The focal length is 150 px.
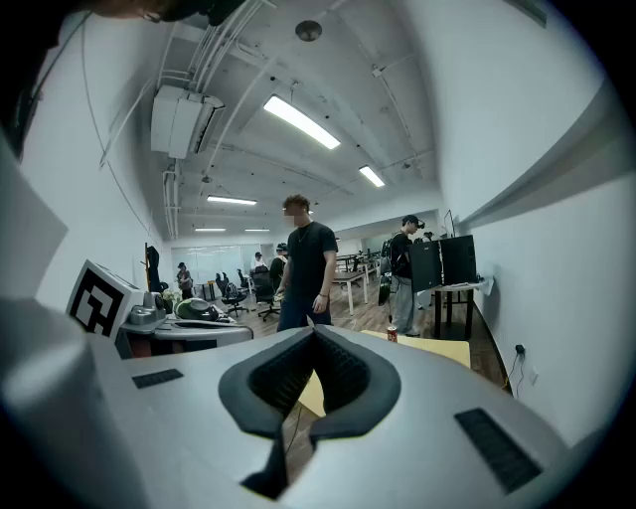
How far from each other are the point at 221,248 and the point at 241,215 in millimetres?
1593

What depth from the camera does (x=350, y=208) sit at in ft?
17.823

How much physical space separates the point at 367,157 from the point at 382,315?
3.460m

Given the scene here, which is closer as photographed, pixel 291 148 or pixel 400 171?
pixel 291 148

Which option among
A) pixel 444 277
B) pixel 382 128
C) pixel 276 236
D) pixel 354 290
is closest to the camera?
pixel 444 277

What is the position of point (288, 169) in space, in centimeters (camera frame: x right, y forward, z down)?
(-66.7, 335.1, -196.2)

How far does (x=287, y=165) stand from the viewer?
10.680 feet

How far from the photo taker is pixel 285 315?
1.335 metres

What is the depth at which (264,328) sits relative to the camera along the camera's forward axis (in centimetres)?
256.6

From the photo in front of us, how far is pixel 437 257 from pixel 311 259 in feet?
4.252

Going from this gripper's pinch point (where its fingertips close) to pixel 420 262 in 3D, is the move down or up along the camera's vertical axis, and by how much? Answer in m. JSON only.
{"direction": "down", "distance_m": 0.066}

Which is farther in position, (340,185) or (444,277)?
(340,185)

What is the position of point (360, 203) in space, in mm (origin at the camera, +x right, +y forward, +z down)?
(1582, 5160, -1702)

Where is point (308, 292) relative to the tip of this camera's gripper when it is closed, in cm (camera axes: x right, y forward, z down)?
(-6.1, 119.3, 32.1)

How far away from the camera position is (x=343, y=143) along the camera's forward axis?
104.68 inches

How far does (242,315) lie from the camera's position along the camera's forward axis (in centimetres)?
329.4

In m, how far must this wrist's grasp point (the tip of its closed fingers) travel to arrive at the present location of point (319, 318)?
1.279

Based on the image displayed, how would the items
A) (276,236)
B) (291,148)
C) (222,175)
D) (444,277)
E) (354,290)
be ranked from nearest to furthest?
(444,277) < (291,148) < (222,175) < (354,290) < (276,236)

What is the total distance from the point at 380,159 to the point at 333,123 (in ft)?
5.224

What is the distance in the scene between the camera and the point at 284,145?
2.594 metres

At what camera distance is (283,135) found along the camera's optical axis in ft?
7.599

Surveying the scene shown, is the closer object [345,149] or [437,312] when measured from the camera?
[437,312]

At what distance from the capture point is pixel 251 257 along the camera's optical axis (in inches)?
228.16

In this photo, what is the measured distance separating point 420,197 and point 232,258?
7035 millimetres

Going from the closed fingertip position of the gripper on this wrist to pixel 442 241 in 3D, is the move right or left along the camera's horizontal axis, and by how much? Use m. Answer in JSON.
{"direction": "right", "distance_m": 1.316}

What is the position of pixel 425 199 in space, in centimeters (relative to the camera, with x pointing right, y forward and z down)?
(323.2, 373.7, -151.2)

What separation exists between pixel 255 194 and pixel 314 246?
4.353 metres
